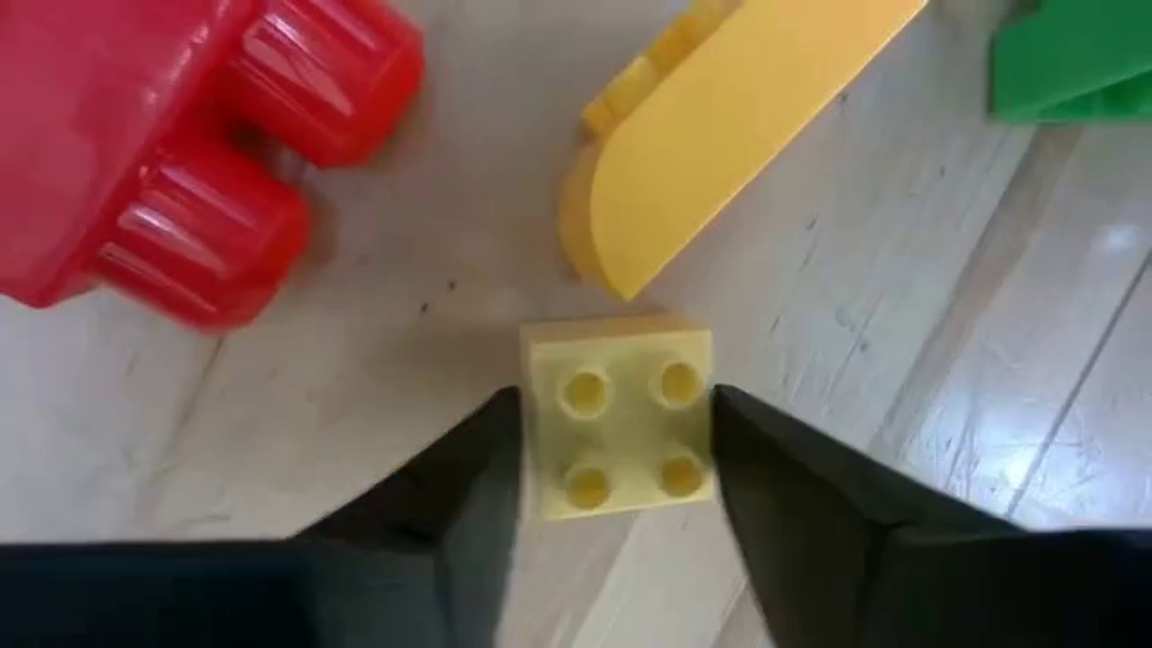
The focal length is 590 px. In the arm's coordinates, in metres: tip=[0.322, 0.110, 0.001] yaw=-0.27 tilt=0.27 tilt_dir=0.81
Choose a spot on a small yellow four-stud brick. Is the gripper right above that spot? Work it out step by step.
Small yellow four-stud brick: at (612, 432)
Spot straight below the gripper: (632, 420)
Offset right in the picture ≈ -0.005 m
Offset up in the picture ≈ 0.001 m
Picture right, in the arm's axes = (cos(yaw), sin(yaw)) = (cos(-0.27), sin(-0.27)) = (0.964, -0.267)
Picture up, in the arm's axes = (-sin(yaw), cos(yaw)) = (0.267, 0.964)
Move = offset right × picture right + offset up × picture up = -0.005 × (0.964, -0.267) + 0.001 × (0.267, 0.964) = (-0.005, 0.002) m
New position = tip + move = (0.322, 0.110) + (-0.005, 0.002) = (0.317, 0.112) m
Length of the move = √((-0.005)² + 0.002²) = 0.005 m
Lined up (within 0.02 m)? 0.005 < 0.02, so yes
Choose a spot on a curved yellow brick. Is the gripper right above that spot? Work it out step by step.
Curved yellow brick: at (720, 126)
Spot straight below the gripper: (632, 420)
Offset right in the picture ≈ 0.007 m
Offset up in the picture ≈ 0.049 m
Picture right, in the arm's axes = (cos(yaw), sin(yaw)) = (cos(-0.27), sin(-0.27)) = (0.964, -0.267)
Picture up, in the arm's axes = (-sin(yaw), cos(yaw)) = (0.267, 0.964)
Move = offset right × picture right + offset up × picture up = 0.007 × (0.964, -0.267) + 0.049 × (0.267, 0.964) = (0.020, 0.045) m
New position = tip + move = (0.322, 0.110) + (0.020, 0.045) = (0.342, 0.155) m
Length of the move = √(0.020² + 0.045²) = 0.049 m
Lined up (within 0.02 m)? 0.049 ≥ 0.02, so no
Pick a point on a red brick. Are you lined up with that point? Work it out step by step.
Red brick: at (180, 162)
Spot straight below the gripper: (632, 420)
Offset right in the picture ≈ -0.066 m
Offset up in the picture ≈ 0.042 m
Picture right, in the arm's axes = (cos(yaw), sin(yaw)) = (cos(-0.27), sin(-0.27)) = (0.964, -0.267)
Picture up, in the arm's axes = (-sin(yaw), cos(yaw)) = (0.267, 0.964)
Move = offset right × picture right + offset up × picture up = -0.066 × (0.964, -0.267) + 0.042 × (0.267, 0.964) = (-0.052, 0.058) m
New position = tip + move = (0.322, 0.110) + (-0.052, 0.058) = (0.270, 0.168) m
Length of the move = √((-0.052)² + 0.058²) = 0.078 m
Lined up (within 0.02 m)? 0.078 ≥ 0.02, so no
